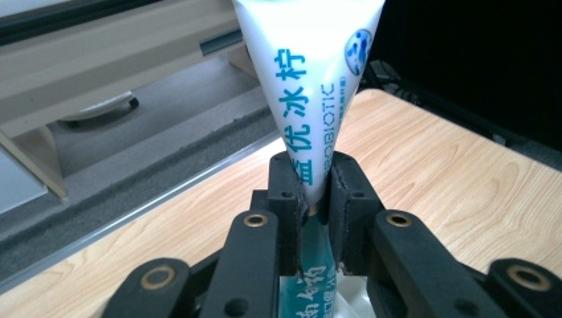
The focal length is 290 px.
Pixel (465, 101) lies at roughly one hundred nineteen centimetres from the camera.
Pixel (25, 168) has a depth from the camera of one hundred six centimetres.
Measured from the camera, pixel (43, 89) sits behind the white tube near (312, 80) by ninety-two centimetres.
From the viewpoint of this photo, pixel (276, 206) is eight centimetres away.
Pixel (39, 213) is at a depth of one hundred twelve centimetres.
Taking depth into account, pixel (187, 217) and the white tube near (312, 80) are thirty-one centimetres apart.
Taking pixel (292, 121) as the reference, pixel (187, 217) is farther away by twenty-six centimetres.
Between pixel (25, 168) and pixel (292, 121), the distance is one hundred thirty-six centimetres.
